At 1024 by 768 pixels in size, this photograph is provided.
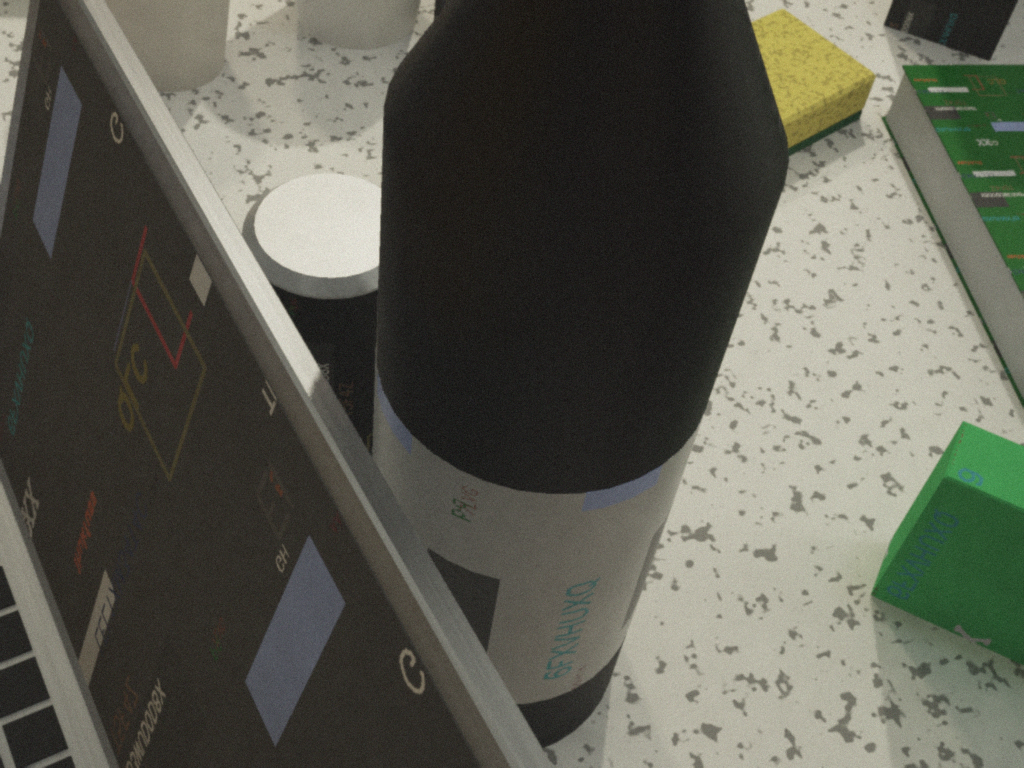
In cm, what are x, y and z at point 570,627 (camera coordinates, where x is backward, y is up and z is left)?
(-36.7, -6.9, -1.7)

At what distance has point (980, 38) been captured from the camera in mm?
705

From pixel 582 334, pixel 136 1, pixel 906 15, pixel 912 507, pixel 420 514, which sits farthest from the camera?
pixel 906 15

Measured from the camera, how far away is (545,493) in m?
0.310

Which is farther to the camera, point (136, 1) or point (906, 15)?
point (906, 15)

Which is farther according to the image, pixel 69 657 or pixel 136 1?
pixel 136 1

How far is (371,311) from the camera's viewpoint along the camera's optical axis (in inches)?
15.28

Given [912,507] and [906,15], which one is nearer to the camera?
[912,507]

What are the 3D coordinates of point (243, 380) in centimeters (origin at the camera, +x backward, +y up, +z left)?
(-29.6, 0.1, 6.2)

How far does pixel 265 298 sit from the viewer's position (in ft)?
0.961

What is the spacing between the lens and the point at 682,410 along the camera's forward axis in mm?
304

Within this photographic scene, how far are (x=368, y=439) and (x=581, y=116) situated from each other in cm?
21.8

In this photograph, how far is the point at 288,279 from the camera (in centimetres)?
37.7

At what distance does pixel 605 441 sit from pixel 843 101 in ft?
1.321

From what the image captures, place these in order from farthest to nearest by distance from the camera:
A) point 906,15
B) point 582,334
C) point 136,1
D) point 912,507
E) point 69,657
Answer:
point 906,15
point 136,1
point 912,507
point 69,657
point 582,334

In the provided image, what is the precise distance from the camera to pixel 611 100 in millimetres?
238

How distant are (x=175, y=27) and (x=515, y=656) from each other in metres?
0.361

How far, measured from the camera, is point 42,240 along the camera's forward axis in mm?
398

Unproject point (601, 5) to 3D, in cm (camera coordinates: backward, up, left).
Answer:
(-23.2, 6.8, -1.6)

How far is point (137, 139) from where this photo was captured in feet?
1.089

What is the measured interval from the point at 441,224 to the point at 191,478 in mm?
110

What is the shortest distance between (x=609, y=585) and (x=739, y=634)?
0.425 ft

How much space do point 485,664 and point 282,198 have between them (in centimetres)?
20.0
